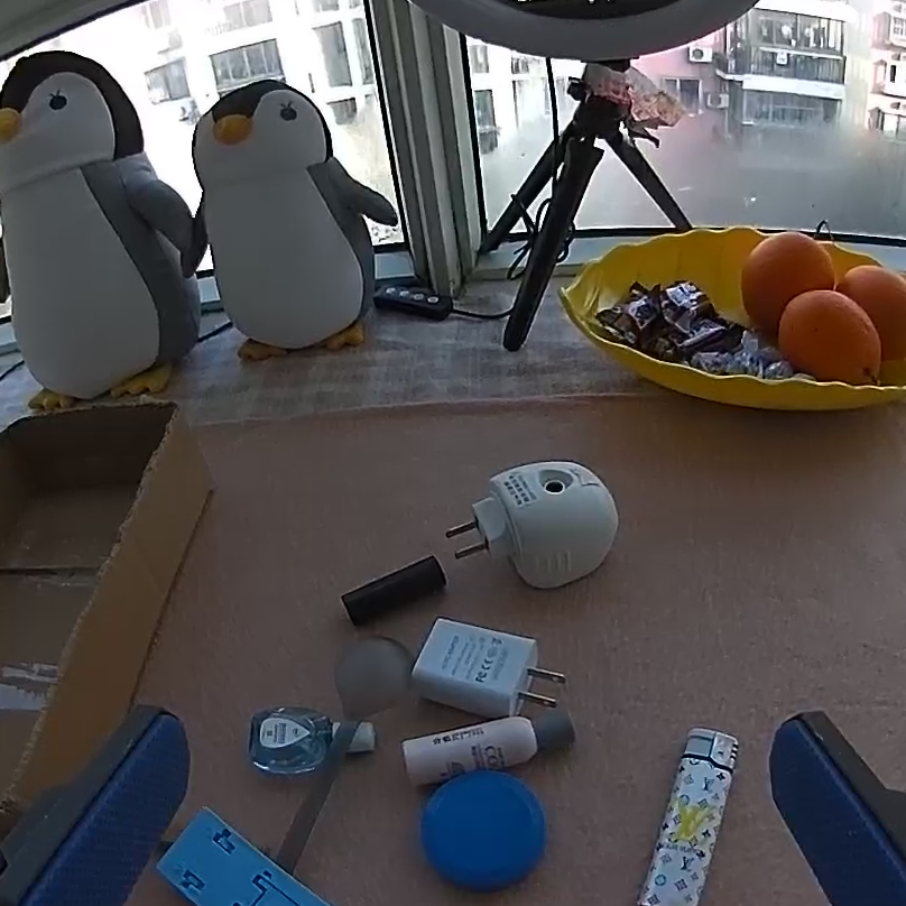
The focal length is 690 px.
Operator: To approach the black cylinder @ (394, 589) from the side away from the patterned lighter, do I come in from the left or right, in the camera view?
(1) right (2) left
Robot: (2)
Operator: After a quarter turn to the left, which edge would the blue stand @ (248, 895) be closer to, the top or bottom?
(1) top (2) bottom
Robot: (2)
